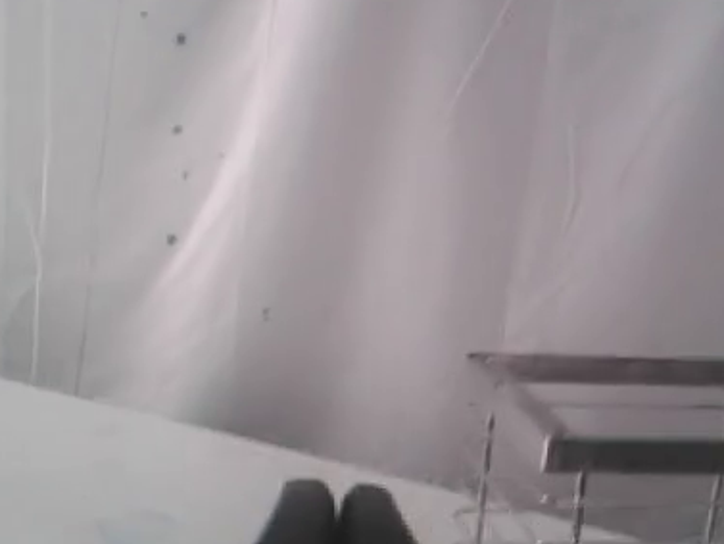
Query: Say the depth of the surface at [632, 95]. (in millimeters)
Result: Approx. 709 mm
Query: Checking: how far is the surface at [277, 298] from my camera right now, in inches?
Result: Approx. 32 in
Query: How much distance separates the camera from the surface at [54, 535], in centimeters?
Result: Approx. 65 cm
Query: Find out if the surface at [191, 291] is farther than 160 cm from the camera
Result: No
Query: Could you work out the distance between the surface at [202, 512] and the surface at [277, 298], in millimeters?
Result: Approx. 200 mm
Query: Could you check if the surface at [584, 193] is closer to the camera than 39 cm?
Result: No
